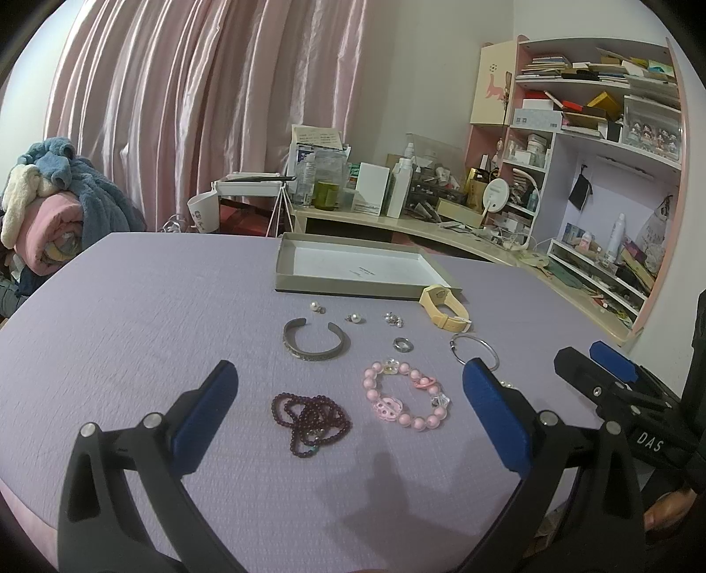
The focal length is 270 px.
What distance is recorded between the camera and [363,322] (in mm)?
339

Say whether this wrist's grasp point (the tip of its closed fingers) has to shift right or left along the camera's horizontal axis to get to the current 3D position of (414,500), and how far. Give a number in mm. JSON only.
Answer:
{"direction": "right", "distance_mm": 45}

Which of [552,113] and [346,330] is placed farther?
[552,113]

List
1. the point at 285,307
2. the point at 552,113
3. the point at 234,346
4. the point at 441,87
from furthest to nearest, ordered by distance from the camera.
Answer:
the point at 441,87 > the point at 552,113 > the point at 285,307 > the point at 234,346

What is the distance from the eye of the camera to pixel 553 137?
745 millimetres

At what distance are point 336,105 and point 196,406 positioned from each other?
1251 millimetres

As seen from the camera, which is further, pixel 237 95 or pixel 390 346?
pixel 237 95

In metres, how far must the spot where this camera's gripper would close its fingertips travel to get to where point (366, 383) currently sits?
0.12

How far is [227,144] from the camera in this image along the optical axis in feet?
3.16

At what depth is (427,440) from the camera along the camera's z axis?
197mm

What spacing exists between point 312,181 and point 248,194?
0.724 feet

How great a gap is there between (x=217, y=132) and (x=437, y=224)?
3.359ft

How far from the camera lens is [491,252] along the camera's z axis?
883 mm

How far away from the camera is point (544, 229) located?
94.0 centimetres

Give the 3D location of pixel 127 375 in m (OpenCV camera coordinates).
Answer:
(-0.212, 0.083, 0.181)

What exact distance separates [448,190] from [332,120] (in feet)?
2.12

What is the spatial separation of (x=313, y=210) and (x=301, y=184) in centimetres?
10.3

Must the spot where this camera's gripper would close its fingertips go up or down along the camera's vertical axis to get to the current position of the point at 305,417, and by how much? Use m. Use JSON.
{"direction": "down", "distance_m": 0.070}

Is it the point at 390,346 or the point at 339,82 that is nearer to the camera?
the point at 390,346

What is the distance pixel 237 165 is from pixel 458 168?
1086mm

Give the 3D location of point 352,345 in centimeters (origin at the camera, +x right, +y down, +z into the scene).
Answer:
(0.0, 6.3, 29.6)

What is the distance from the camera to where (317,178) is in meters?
0.88

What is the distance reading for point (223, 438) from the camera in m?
0.17

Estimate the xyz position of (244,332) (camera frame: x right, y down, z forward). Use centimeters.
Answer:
(-11.9, 4.8, 28.1)

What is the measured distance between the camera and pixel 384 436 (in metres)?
0.20

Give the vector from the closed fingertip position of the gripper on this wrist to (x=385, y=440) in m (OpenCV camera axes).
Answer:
(0.027, 0.088, 0.063)

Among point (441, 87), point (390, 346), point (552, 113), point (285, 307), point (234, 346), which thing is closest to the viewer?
point (234, 346)
